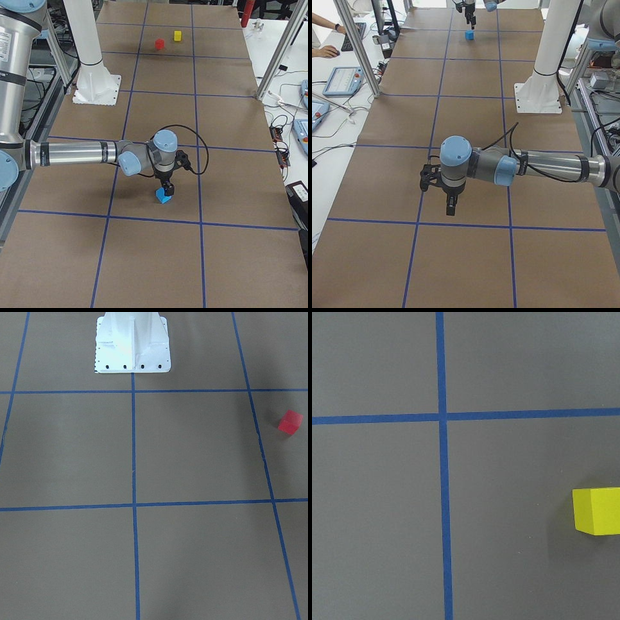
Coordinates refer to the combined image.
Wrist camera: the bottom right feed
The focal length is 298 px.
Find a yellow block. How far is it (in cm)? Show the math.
Location: (606, 511)
Endpoints: (605, 487), (607, 534)
Apparent span = √((607 − 605)² + (534 − 487)²) = 47 px
Actual span ≈ 5.1 cm
Depth = focal length × actual span ÷ apparent span = 298 × 5.1 ÷ 47 = 32.3 cm
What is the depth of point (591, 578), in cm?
36.3
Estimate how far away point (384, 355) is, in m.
0.383
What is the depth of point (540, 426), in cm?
37.6
